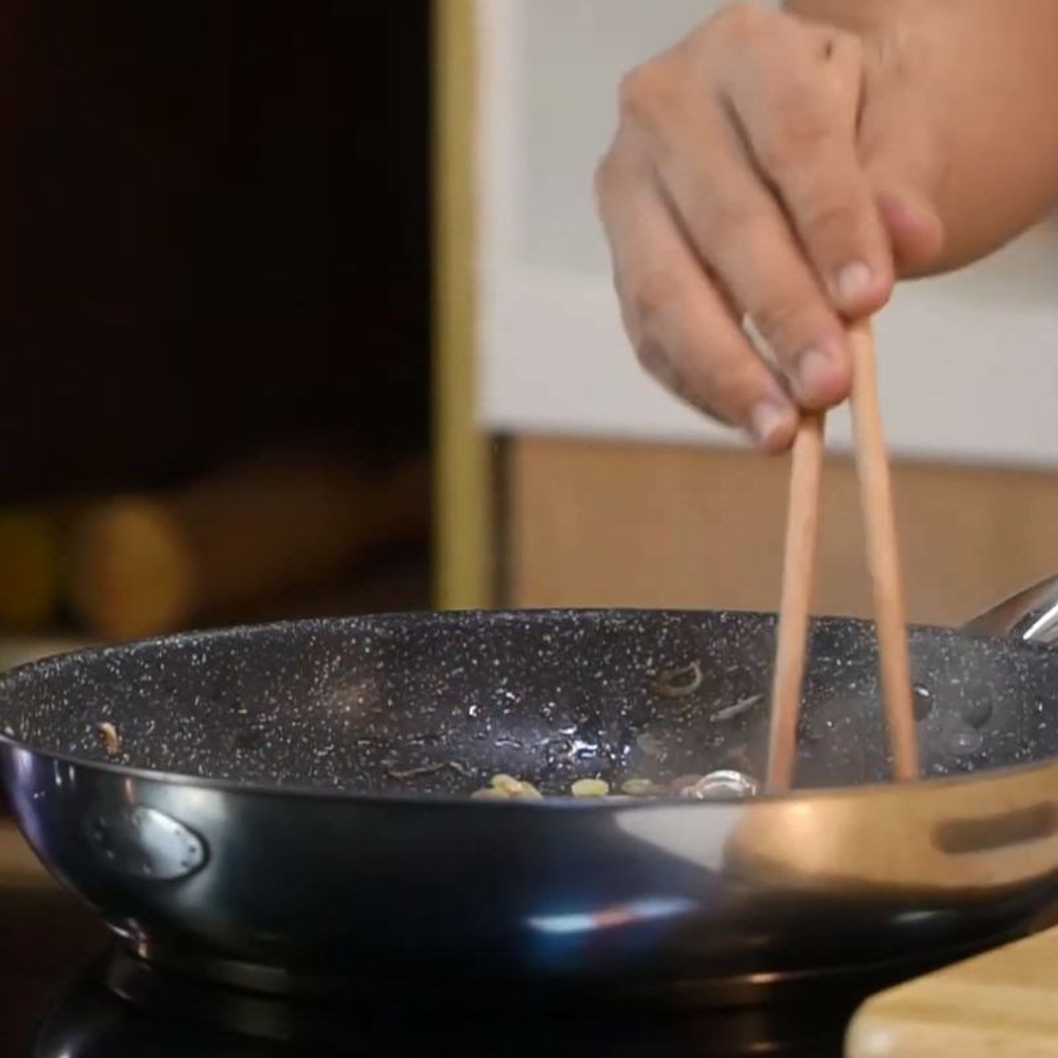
measured depth of the pair of chopsticks (inches): 35.9
point (1013, 807) camera depth (inches): 31.4
camera range to point (534, 692) (inches): 40.3
estimated depth of point (673, 270) (inches): 39.4
true distance the pair of chopsticks seen at (874, 562) to point (113, 800) (inches): 8.5
point (113, 800) depth value (inches): 31.9
